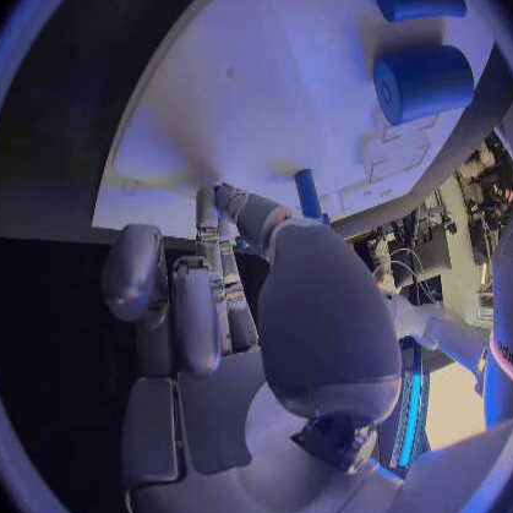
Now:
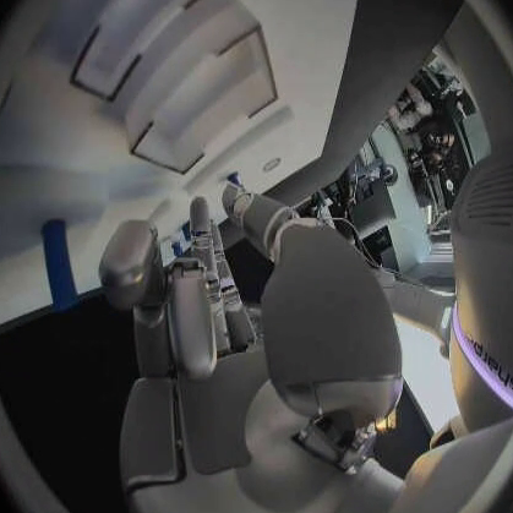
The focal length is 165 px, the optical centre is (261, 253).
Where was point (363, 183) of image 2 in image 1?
[423, 225]
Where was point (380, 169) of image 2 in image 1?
[441, 215]
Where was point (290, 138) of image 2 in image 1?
[400, 178]
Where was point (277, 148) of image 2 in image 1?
[392, 182]
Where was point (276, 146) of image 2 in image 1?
[392, 181]
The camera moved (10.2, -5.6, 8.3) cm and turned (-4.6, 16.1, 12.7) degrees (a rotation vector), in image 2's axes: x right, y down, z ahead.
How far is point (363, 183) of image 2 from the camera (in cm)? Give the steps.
Match in image 1: (423, 225)
Lens distortion: too large to triangulate
Depth ≈ 124.5 cm
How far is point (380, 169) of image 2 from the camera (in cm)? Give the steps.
Match in image 1: (441, 215)
Lens distortion: too large to triangulate
Depth ≈ 114.2 cm
